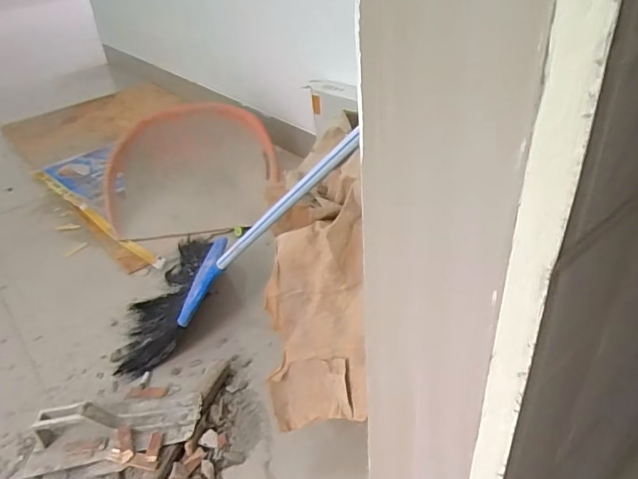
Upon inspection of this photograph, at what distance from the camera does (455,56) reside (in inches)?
7.75

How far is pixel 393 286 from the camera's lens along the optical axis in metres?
0.290

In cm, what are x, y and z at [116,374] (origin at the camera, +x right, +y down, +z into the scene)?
(-32.0, 21.4, 80.6)

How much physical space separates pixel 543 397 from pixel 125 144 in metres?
1.174

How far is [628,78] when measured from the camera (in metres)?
0.172

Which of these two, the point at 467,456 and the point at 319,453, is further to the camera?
the point at 319,453

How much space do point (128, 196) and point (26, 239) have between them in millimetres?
229

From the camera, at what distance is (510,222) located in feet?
0.686

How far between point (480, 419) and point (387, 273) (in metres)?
0.096

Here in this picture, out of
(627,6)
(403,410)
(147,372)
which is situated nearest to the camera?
(627,6)

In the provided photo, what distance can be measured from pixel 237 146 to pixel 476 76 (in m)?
1.122

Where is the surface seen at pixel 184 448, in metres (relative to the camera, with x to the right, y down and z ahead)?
(-0.180, 0.279, 0.678)

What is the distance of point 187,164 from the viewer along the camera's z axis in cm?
126.1

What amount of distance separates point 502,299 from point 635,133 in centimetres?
8.6

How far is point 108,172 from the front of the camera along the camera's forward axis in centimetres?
117.8

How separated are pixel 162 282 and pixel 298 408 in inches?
17.94

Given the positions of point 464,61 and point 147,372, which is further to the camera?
point 147,372

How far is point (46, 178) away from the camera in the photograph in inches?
50.14

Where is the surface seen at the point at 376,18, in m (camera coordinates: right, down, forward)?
(0.025, -0.096, 0.220)

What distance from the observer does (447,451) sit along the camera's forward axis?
0.319m

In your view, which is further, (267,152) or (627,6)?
(267,152)

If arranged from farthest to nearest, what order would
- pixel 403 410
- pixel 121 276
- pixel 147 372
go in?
pixel 121 276 → pixel 147 372 → pixel 403 410

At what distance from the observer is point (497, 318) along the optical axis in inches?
9.32
